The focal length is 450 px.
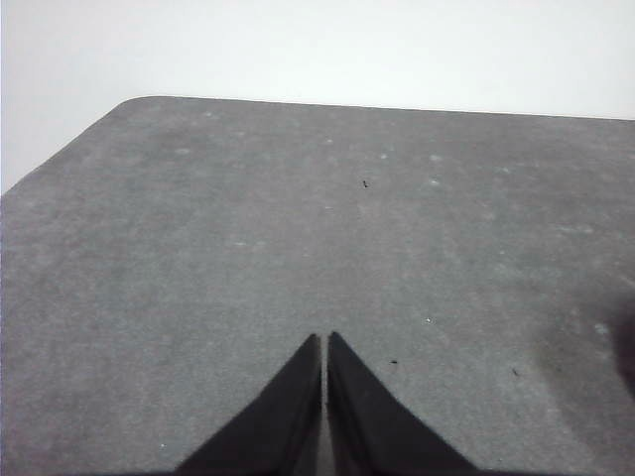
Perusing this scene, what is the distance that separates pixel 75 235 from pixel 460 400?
0.32 metres

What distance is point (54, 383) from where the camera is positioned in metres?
0.25

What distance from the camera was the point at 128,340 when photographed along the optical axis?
279 mm

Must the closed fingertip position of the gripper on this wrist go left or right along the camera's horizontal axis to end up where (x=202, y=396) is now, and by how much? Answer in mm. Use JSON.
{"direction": "left", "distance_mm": 68}

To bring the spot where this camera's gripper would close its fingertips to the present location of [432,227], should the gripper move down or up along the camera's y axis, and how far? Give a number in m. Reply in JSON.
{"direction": "up", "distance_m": 0.040}

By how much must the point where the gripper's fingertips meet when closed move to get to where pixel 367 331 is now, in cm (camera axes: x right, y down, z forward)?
(2.7, 3.2, 17.1)

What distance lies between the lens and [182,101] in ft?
2.28

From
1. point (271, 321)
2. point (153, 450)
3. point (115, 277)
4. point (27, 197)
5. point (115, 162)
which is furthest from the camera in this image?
point (115, 162)

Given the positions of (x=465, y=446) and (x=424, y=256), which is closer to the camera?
(x=465, y=446)

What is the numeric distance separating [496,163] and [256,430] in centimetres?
53.7

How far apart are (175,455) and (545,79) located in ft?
2.38

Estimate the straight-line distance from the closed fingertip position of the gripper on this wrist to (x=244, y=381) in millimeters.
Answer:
151

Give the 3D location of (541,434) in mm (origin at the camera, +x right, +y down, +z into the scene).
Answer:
(114, 103, 238)

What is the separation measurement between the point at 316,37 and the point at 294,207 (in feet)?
1.16

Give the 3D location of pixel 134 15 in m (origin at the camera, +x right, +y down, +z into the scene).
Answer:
(-0.269, -0.316, 0.640)

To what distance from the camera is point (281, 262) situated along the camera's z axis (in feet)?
1.17

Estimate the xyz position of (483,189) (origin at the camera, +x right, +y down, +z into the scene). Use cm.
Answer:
(17.0, -5.2, 48.3)

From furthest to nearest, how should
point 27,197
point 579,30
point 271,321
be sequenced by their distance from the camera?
1. point 579,30
2. point 27,197
3. point 271,321

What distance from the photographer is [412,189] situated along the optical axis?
0.48m

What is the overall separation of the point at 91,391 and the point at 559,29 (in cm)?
73.4

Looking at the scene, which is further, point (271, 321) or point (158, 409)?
point (271, 321)

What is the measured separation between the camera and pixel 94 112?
2.322ft

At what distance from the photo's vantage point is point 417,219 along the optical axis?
0.42 metres

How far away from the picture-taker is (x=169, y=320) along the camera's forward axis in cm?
29.4

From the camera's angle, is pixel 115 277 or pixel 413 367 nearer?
pixel 413 367

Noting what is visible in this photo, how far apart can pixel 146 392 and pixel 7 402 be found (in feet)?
0.23

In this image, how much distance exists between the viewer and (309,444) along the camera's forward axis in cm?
9.8
